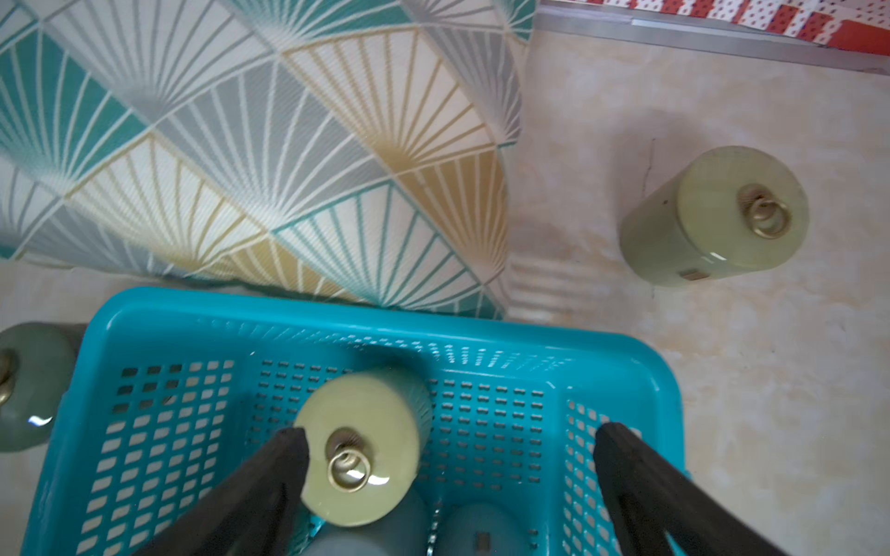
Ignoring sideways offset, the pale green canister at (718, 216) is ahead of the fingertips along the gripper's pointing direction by 0.13 metres.
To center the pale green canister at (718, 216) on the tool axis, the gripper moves 0.17 metres right and 0.03 metres up.
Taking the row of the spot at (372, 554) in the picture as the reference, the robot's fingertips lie above it.
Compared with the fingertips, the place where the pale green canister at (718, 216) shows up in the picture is higher.
